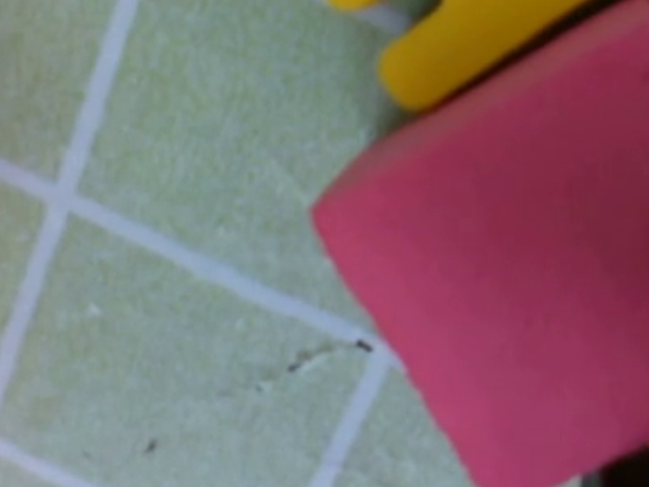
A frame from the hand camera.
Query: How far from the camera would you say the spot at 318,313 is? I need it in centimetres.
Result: 15.9 cm
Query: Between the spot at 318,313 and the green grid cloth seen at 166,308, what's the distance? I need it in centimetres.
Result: 2.4 cm
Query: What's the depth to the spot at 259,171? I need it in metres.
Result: 0.154 m
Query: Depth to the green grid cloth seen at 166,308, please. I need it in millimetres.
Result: 163 mm
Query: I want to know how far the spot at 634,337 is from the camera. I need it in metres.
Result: 0.101 m
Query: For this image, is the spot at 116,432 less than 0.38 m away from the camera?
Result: yes
